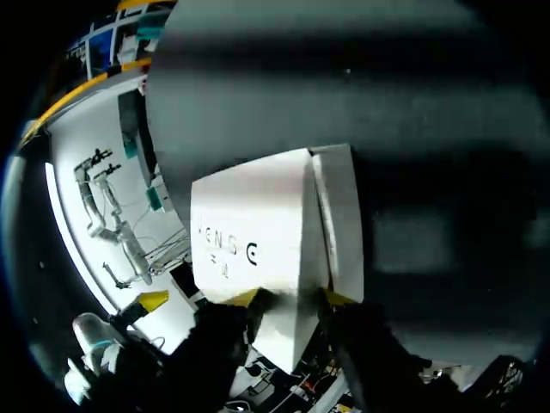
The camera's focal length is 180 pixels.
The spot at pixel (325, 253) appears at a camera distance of 4.2 inches.
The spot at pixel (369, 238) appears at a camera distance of 5.0 inches.
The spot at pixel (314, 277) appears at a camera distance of 4.1 inches.
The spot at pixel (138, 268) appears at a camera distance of 43.9 inches.
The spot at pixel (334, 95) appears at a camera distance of 3.6 inches.
